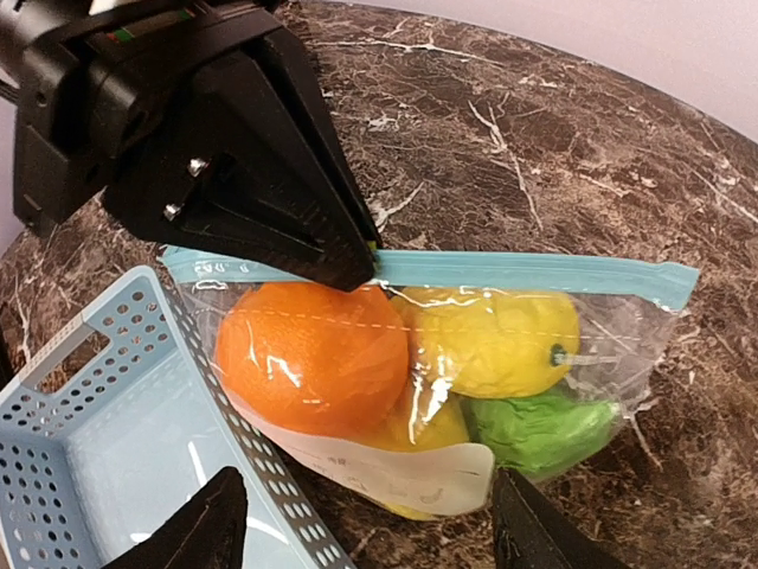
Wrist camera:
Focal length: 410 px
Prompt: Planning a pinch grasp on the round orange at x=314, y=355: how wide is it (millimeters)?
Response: Roughly 66 mm.

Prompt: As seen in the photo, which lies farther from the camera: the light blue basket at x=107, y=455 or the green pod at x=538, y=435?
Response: The light blue basket.

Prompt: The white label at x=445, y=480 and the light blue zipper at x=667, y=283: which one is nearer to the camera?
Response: The light blue zipper.

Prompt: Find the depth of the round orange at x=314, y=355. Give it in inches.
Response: Roughly 4.9 in.

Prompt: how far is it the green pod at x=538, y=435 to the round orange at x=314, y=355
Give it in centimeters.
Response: Roughly 7.9 cm.

